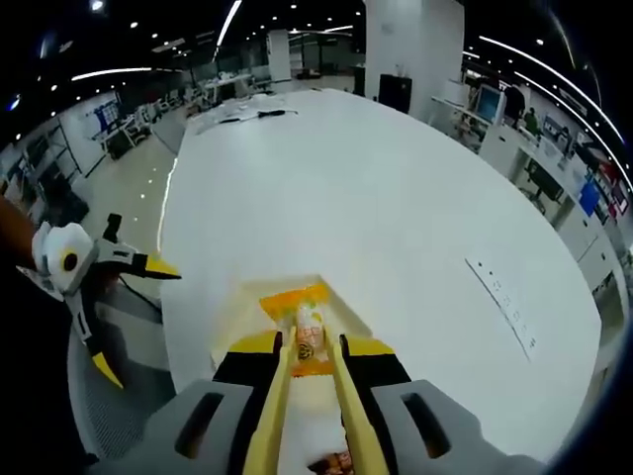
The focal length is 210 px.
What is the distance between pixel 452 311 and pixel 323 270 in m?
0.24

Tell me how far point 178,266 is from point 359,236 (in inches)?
14.40

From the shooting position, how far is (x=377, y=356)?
0.258ft

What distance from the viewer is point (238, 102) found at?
3.711ft

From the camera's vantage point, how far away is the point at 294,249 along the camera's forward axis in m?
0.38

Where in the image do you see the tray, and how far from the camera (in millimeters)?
[237,318], 282 millimeters

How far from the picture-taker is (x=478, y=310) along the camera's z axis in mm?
274

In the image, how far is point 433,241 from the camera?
0.38 metres

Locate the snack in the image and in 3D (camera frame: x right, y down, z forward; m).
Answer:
(307, 335), at (-0.003, 0.058, 0.121)

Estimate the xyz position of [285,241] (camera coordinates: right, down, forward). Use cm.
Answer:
(-5.0, 0.0, 38.9)

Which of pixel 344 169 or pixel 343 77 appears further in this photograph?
pixel 343 77

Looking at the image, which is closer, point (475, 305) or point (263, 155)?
point (475, 305)

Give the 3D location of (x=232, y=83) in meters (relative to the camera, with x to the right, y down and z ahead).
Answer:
(-1.935, -3.864, 3.746)

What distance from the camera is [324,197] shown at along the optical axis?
46.6cm

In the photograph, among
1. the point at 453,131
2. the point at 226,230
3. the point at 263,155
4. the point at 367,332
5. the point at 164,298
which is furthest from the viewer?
the point at 453,131

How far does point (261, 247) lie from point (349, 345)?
316mm

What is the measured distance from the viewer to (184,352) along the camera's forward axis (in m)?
0.25

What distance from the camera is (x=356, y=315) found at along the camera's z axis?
0.861ft

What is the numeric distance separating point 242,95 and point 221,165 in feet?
16.75
